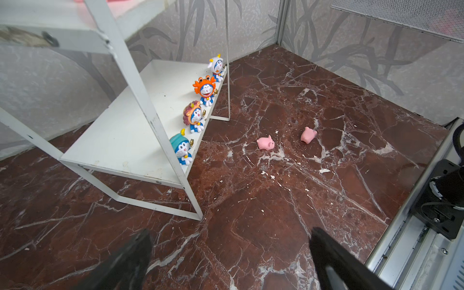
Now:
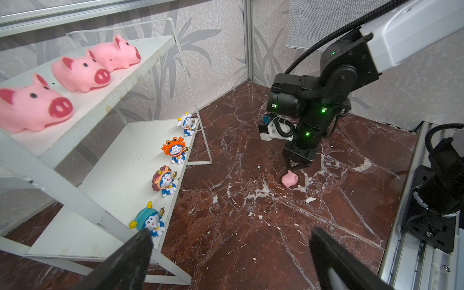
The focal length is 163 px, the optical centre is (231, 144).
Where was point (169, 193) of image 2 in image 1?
[196, 130]
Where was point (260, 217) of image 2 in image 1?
[272, 177]
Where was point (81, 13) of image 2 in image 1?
out of view
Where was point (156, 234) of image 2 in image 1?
[184, 162]
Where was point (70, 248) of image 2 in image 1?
[101, 161]
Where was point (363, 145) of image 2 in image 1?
[387, 130]
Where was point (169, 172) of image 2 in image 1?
[199, 108]
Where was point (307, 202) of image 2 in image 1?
[320, 172]
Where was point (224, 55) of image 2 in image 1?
[257, 8]
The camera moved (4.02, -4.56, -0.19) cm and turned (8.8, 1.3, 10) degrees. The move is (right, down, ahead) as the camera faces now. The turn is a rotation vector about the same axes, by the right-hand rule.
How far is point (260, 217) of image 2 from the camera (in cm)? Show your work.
Match in image 1: (272, 177)
Lens distortion: small, but non-square pixels can throw off triangulation
Estimated depth ≈ 39.3 cm
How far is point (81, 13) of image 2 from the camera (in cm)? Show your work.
Match in image 1: out of view, so can't triangulate
Estimated depth ≈ 38.8 cm
